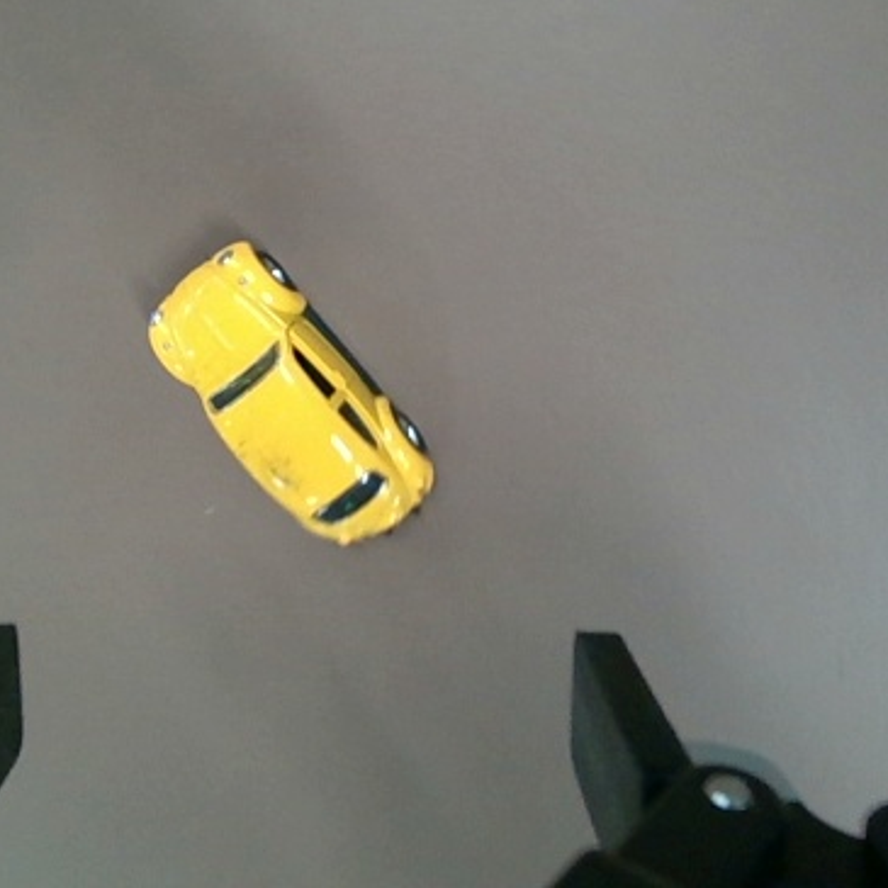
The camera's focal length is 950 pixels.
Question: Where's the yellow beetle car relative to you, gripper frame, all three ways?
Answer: left by 0.4 in, up by 0.6 in, forward by 5.0 in

